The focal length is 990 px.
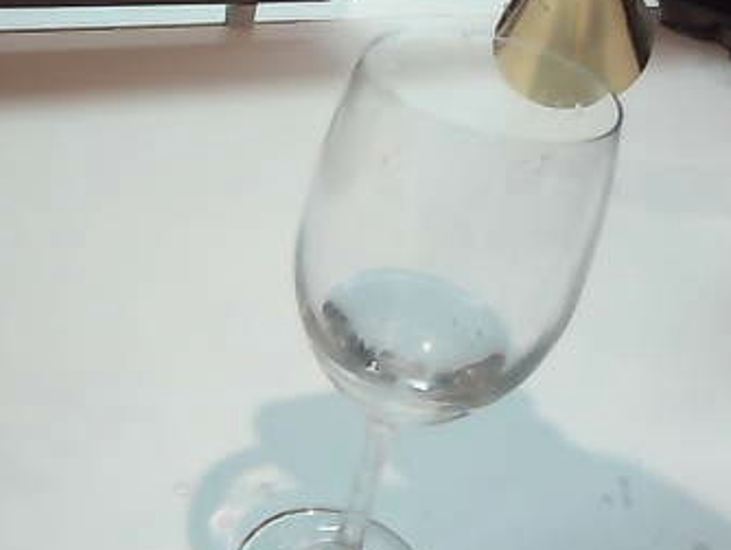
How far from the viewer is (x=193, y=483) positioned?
0.383 metres

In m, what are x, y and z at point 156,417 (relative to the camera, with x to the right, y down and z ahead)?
(-0.086, 0.059, 0.406)

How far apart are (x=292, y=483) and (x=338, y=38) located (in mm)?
473

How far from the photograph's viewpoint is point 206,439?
40.3 centimetres

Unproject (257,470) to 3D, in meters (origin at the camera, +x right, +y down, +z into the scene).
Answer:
(-0.043, 0.077, 0.396)

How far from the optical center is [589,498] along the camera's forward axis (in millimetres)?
425

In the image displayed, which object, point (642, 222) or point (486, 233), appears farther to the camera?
point (642, 222)

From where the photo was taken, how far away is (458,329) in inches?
9.86

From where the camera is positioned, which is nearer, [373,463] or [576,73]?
[576,73]

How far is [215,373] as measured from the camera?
435 mm

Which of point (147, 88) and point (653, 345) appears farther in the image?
point (147, 88)

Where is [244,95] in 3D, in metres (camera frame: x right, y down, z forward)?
(-0.082, -0.122, 0.664)

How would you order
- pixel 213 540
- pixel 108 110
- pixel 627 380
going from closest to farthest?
pixel 213 540 → pixel 627 380 → pixel 108 110

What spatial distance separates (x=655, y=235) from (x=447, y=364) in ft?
1.304

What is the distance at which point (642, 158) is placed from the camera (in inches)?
27.79

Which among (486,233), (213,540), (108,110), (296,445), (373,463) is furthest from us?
(108,110)

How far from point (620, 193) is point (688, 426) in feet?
0.717

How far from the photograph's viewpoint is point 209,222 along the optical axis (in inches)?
20.95

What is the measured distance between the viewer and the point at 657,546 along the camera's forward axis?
1.348 ft

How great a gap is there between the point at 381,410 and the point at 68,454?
16.4 centimetres

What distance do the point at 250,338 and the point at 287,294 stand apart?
4.1cm

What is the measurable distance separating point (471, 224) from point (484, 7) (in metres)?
0.713

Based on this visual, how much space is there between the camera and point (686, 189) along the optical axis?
0.680m
